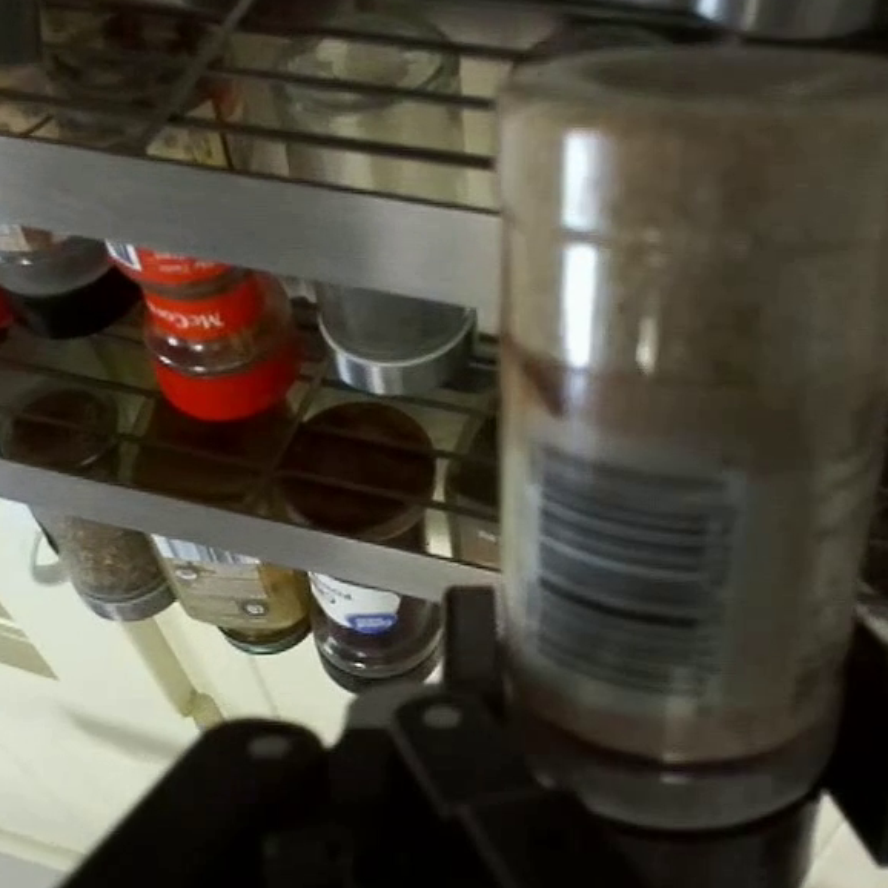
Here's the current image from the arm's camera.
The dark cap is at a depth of 5.3 inches.
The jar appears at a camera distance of 4.3 inches.
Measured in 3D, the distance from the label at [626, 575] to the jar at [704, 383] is 0.9 inches.
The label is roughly 0.9 inches across.
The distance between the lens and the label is 4.8 inches.
